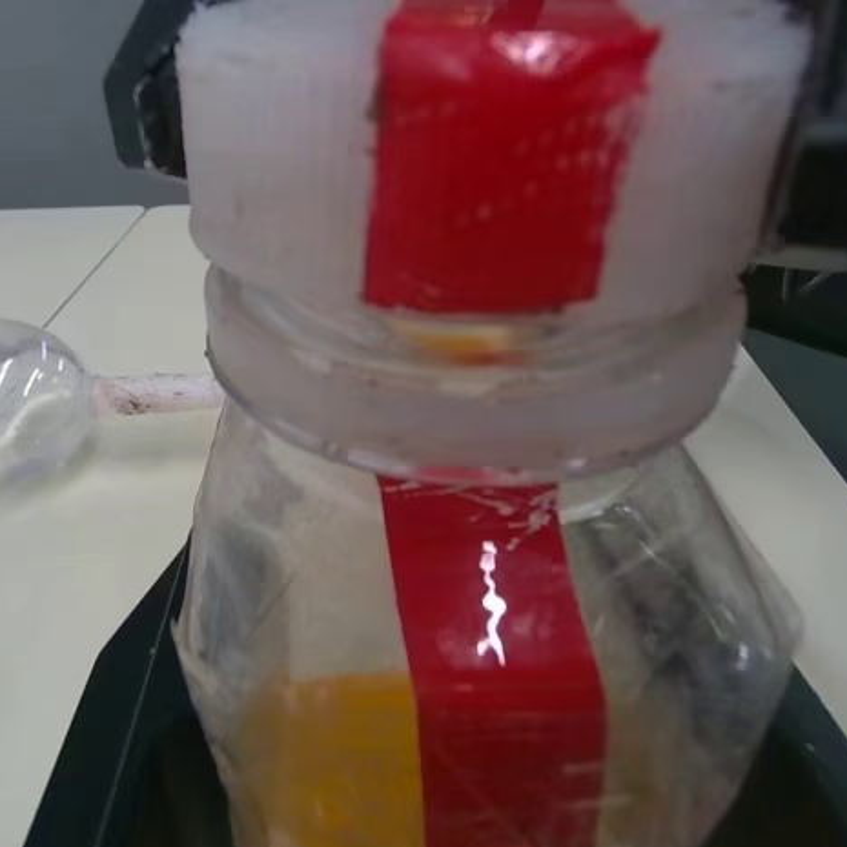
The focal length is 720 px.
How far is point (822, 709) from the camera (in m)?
0.065
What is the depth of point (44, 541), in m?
0.276
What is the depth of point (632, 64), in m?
0.055
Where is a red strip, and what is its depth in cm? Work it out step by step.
Pixel: (507, 104)
Edge pixels: (378, 147), (623, 163)
Apparent size = sqrt((623 - 378)^2 + (163 - 147)^2) = 246 px
Actual size ≈ 2.0 cm
Distance = focal length * actual size / apparent size = 720 * 2.0 / 246 = 5.9 cm
